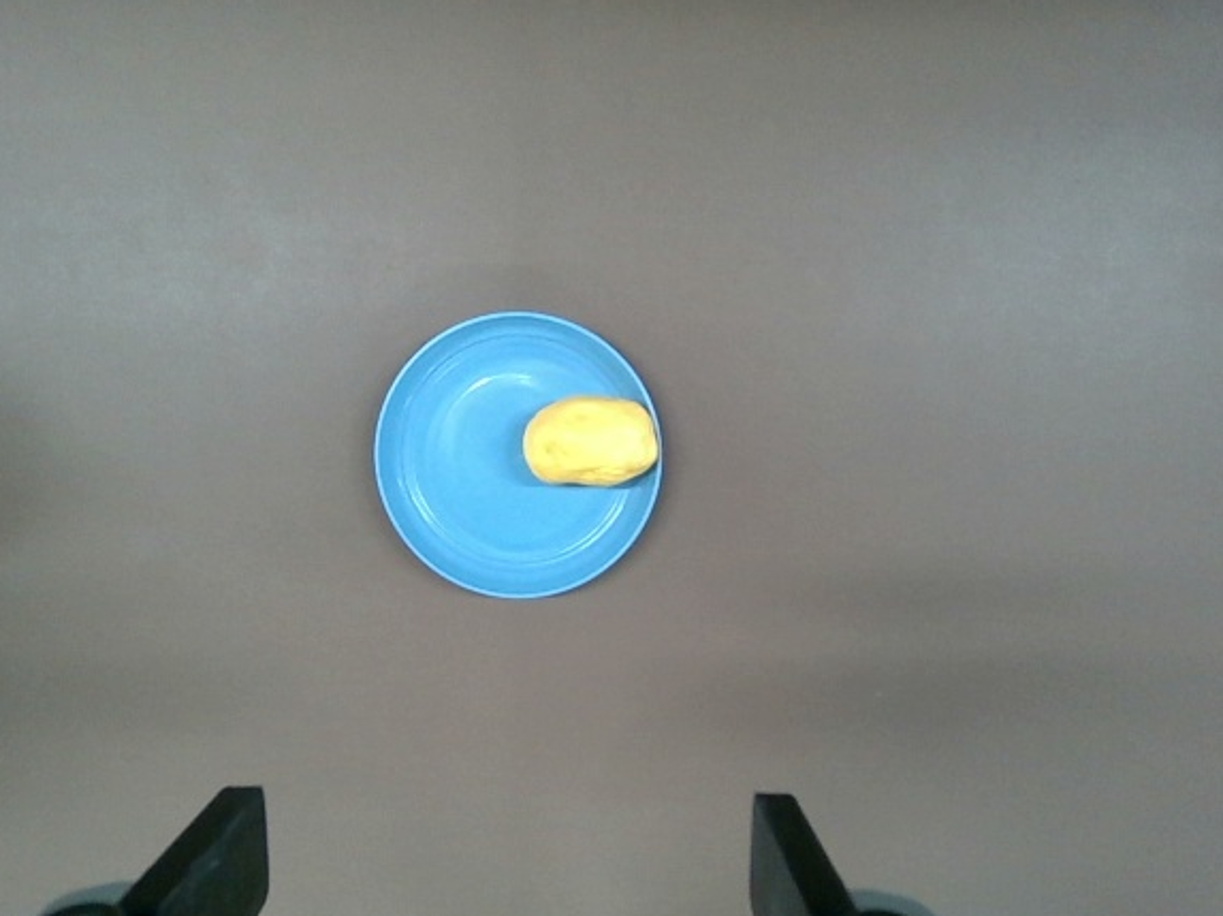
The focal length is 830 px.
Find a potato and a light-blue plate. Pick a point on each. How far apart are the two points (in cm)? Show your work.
Potato: at (588, 440), depth ≈ 54.9 cm
Light-blue plate: at (470, 494), depth ≈ 59.4 cm
Offset in the image plane ≈ 9.0 cm
Depth offset = 59.4 - 54.9 = 4.5 cm
Total distance = √(offset in the image plane² + depth offset²) = √(9.0² + 4.5²) = 10.1 cm
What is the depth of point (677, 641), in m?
0.616
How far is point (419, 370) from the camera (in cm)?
57.1
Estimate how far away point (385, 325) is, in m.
0.584
